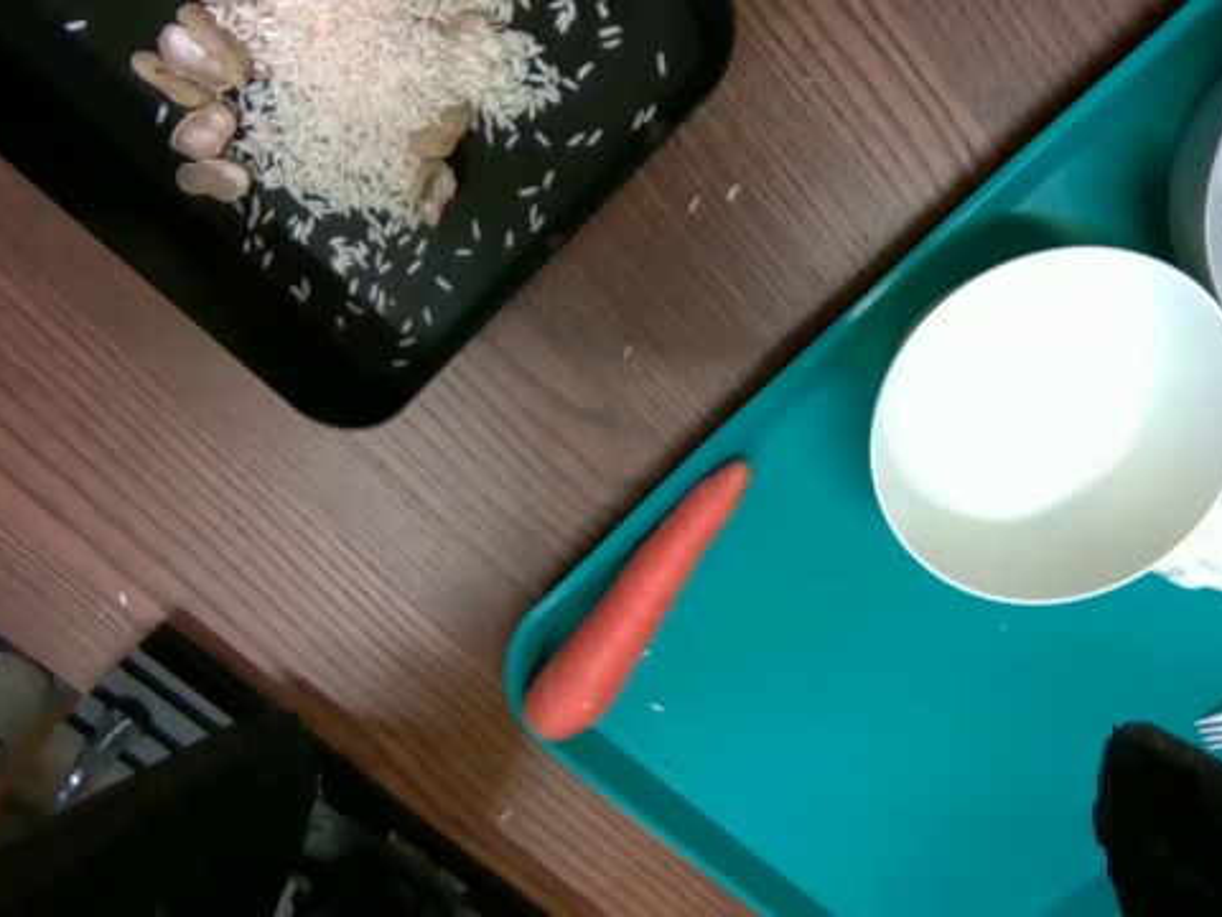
### Which image direction, left or right, takes a centred tool away from the small white bowl seen at (1057, 434)?
Left

### If you cut the picture in two and binned the half without the part of the teal tray seen at (861, 762), which half, right or left, did you bin?
Left

